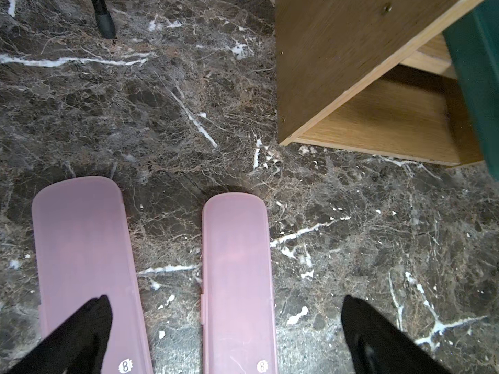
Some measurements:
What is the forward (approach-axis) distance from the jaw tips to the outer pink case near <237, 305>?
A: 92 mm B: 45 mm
A
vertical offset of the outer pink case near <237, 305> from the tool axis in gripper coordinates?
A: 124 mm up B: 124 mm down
B
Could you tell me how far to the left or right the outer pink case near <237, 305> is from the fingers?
7 mm to the right
